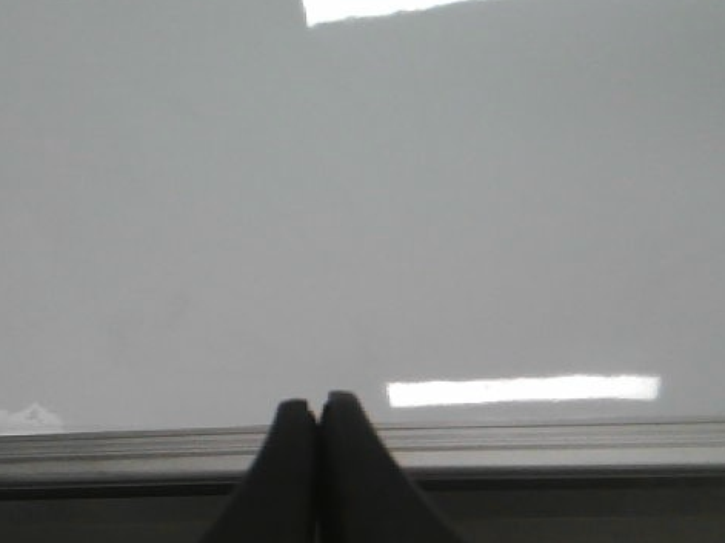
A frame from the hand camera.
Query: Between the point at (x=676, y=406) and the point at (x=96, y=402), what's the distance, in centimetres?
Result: about 23.0 centimetres
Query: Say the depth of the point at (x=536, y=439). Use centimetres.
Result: about 29.3 centimetres
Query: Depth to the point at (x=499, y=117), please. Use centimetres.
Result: about 31.6 centimetres
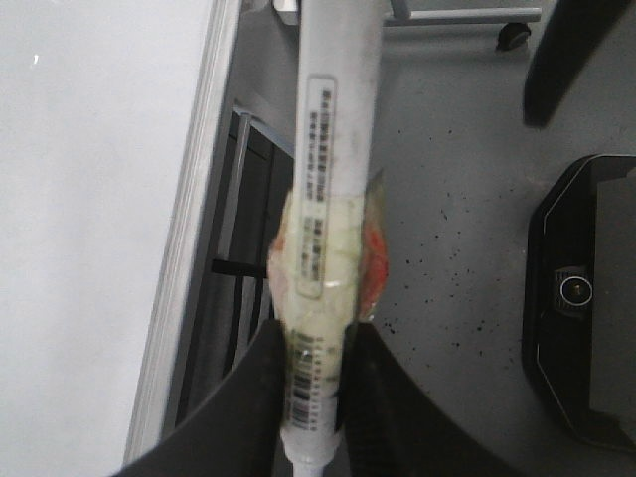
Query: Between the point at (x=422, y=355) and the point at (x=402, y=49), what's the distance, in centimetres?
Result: about 69.7 centimetres
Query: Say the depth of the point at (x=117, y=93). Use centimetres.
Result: about 28.3 centimetres
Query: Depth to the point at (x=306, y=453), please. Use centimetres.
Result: about 9.9 centimetres
